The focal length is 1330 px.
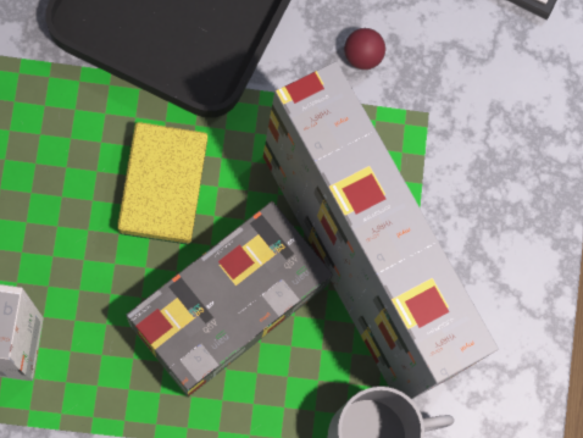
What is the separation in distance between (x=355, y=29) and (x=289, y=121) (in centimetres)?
27.2

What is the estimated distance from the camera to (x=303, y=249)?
126.4 centimetres

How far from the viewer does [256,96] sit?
136.3 centimetres

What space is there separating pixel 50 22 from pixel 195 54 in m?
0.148

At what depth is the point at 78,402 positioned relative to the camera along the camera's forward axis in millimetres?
1279

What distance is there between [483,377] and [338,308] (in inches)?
6.33

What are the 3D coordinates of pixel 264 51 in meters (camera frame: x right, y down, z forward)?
(-0.028, -0.172, 1.372)

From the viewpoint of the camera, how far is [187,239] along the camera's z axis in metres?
1.299

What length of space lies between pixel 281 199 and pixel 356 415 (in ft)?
0.754

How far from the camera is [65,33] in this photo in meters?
1.360

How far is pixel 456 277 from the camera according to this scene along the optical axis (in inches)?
44.13

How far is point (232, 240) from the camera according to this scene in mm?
1261

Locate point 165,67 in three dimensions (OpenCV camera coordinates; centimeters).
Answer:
(-12.8, -15.4, 136.0)

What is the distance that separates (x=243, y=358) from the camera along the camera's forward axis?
1.300 m

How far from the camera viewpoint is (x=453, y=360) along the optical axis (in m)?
1.104

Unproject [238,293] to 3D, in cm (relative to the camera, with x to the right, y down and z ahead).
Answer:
(-5.0, 7.0, 125.0)

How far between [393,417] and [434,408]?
1.74 inches
